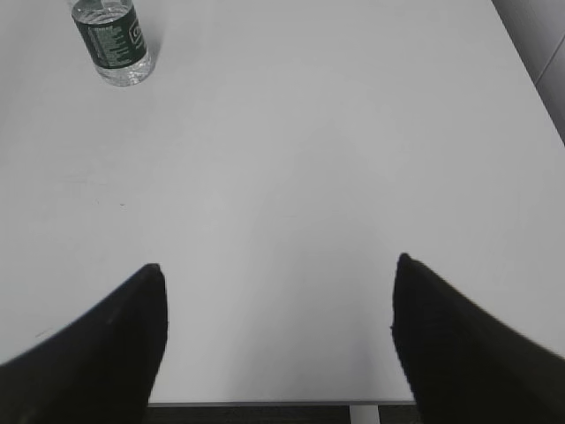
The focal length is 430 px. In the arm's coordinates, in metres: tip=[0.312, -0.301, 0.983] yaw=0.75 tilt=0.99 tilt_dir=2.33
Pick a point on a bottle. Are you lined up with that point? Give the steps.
Bottle: at (107, 22)
Spot straight below the gripper: (277, 395)
Error right in the image ≈ -0.165 m
Error up in the image ≈ 0.332 m
Image right, in the arm's axes = (cos(yaw), sin(yaw)) = (cos(0.75), sin(0.75)) = (0.732, 0.682)
Image up, in the arm's axes = (-sin(yaw), cos(yaw)) = (-0.682, 0.732)
Move = error right · image right + error up · image up = -0.165 · (0.732, 0.682) + 0.332 · (-0.682, 0.732) = (-0.347, 0.130) m
Goal = tip + move = (0.312, -0.301) + (-0.347, 0.130) = (-0.035, -0.171) m
Length of the move = √((-0.347)² + 0.130²) = 0.371 m
Lined up (within 0.02 m)? 0.371 ≥ 0.02, so no
